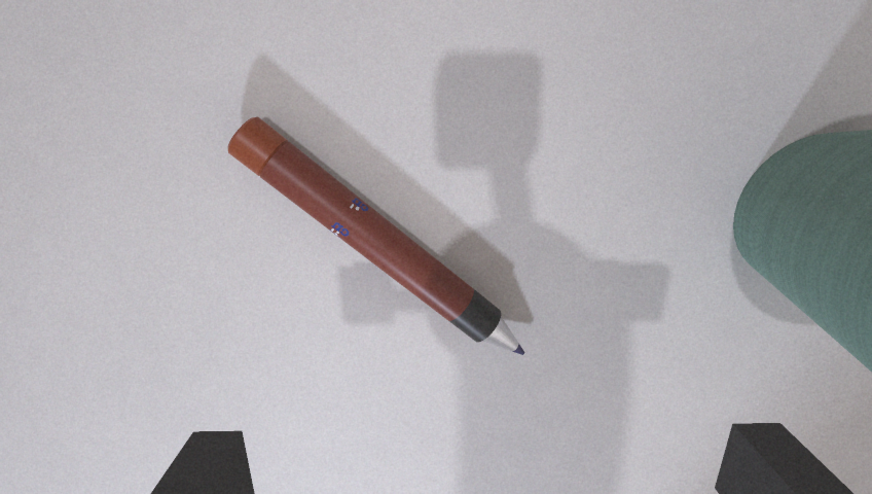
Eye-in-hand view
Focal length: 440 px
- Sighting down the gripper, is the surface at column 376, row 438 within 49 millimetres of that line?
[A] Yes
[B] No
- [B] No
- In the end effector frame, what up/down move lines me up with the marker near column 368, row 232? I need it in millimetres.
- up by 15 millimetres
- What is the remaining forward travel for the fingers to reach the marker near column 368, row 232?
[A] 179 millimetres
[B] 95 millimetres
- [B] 95 millimetres
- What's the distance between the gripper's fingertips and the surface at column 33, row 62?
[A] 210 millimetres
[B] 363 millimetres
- [A] 210 millimetres
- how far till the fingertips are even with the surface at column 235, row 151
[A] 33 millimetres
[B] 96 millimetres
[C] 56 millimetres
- [B] 96 millimetres
